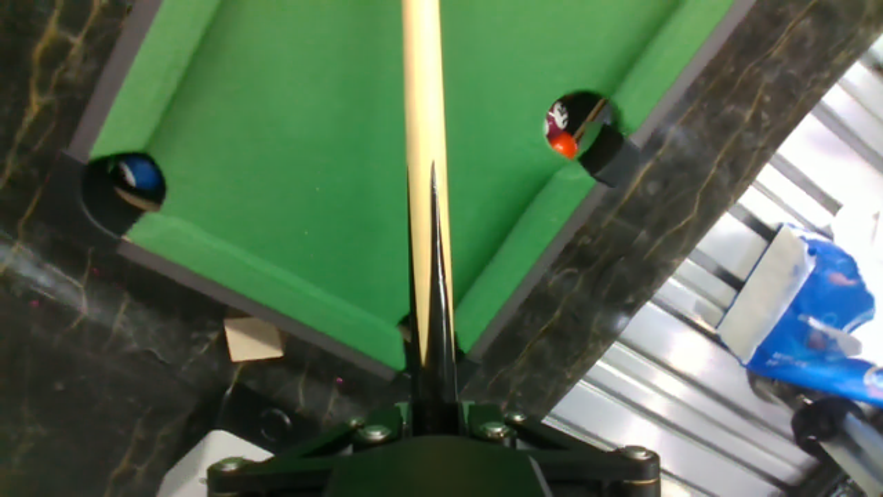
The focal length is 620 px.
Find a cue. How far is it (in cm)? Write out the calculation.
Pixel: (433, 406)
Opposite edges: (409, 217), (447, 216)
Size in the image = sqrt((447 - 409)^2 + (217 - 216)^2) = 38 px
Actual size: about 1.0 cm
Depth = focal length * actual size / size in the image = 620 * 1.0 / 38 = 16.3 cm
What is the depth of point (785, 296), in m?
0.402
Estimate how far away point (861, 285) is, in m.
0.384
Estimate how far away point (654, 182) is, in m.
0.396
